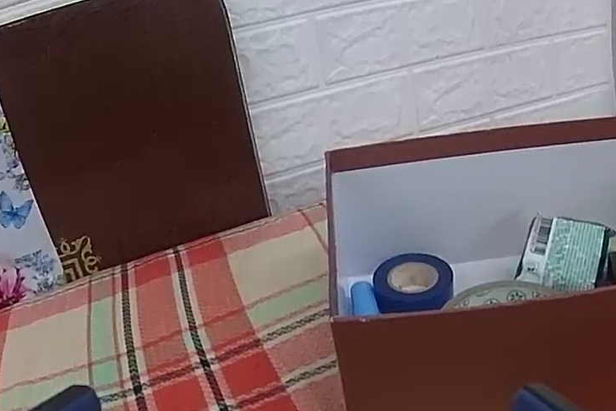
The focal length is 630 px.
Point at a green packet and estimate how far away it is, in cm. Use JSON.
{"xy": [566, 248], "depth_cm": 38.3}
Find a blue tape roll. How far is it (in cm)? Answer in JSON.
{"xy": [411, 284], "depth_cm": 45.1}
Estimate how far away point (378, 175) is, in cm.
43.1
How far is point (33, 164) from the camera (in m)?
0.516
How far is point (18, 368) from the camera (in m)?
0.450
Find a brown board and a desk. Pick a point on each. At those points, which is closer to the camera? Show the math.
Brown board: pixel (127, 136), depth ~ 53.7 cm
Desk: pixel (186, 339), depth ~ 45.0 cm
Comparison: 45.0 < 53.7
Closer: desk
